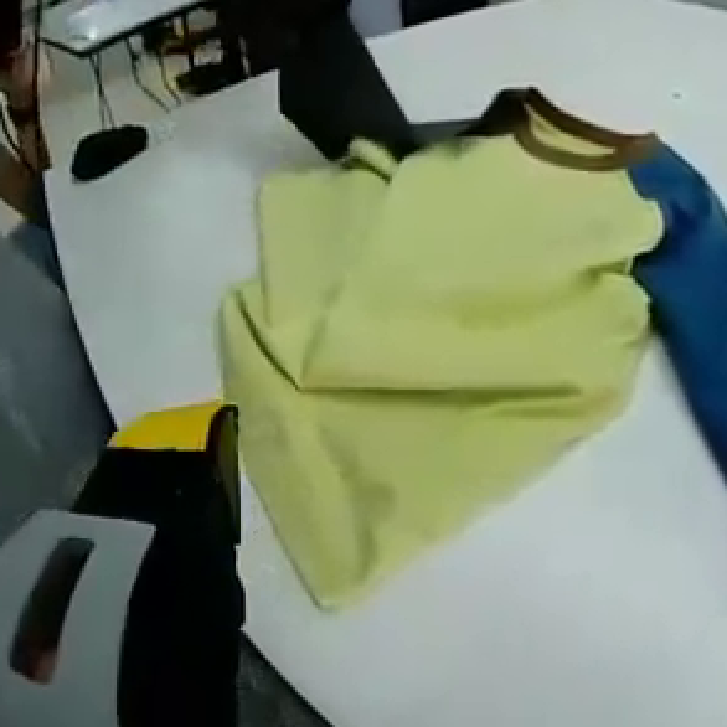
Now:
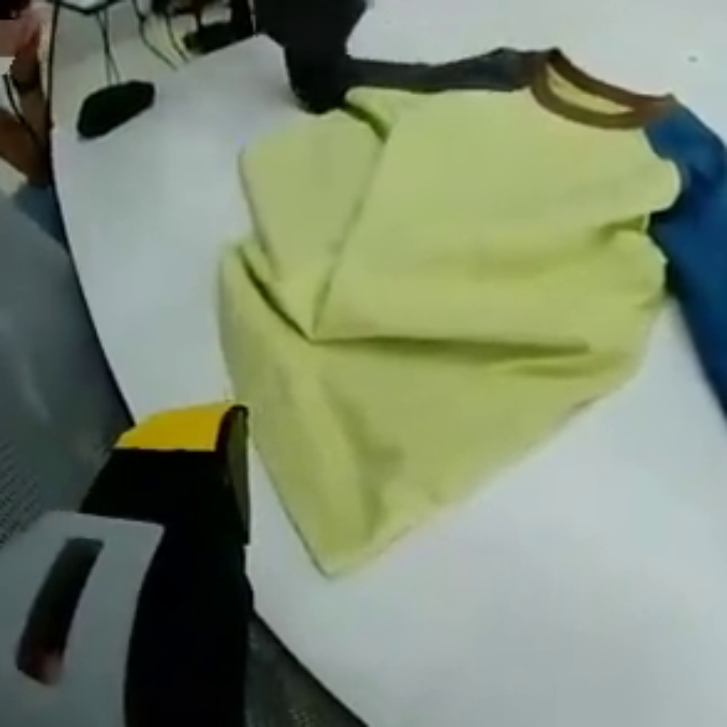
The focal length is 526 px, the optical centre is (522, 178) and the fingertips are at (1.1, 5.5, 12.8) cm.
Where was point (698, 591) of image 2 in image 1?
[685, 619]
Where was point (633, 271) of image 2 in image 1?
[618, 312]
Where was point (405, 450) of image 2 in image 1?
[397, 490]
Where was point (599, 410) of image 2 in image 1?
[587, 448]
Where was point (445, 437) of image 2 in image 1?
[436, 478]
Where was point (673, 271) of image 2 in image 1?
[657, 310]
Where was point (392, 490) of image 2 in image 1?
[385, 529]
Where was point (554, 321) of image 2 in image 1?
[541, 364]
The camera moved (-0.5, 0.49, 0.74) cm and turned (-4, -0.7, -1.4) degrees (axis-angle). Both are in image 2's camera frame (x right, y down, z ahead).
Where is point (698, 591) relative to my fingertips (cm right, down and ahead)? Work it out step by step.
In image 1: (685, 619)
Lens distortion: too large to triangulate
Estimated depth ≈ 14.1 cm
Right of the camera ≈ 6.5 cm
Down from the camera ≈ 15.2 cm
From the fingertips = (right, down, depth) - fingertips = (6.5, 15.2, 14.1) - (1.1, 5.5, 12.8) = (5.4, 9.7, 1.3) cm
Between the fingers? no
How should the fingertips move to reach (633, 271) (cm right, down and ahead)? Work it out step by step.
In image 1: (618, 312)
Lens distortion: small
With the camera's turn undone = (618, 312) rotated by (4, 0.7, 1.4) degrees = (620, 276)
Shift in x = 620 - 633 = -13 px
Pixels from centre = 620 - 522 = 98 px
Depth = (focal length × move right - pixels from centre × move ahead) / shift = (526 × (-0.5) - 98 × 0.74) / (-13) = (-263 - 72.52) / (-13) = -335.52 / (-13) = 25.8 cm
Right of the camera ≈ 5.6 cm
Down from the camera ≈ 4.7 cm
From the fingertips = (right, down, depth) - fingertips = (5.6, 4.7, 25.8) - (1.1, 5.5, 12.8) = (4.5, -0.8, 13.0) cm
Between the fingers? no
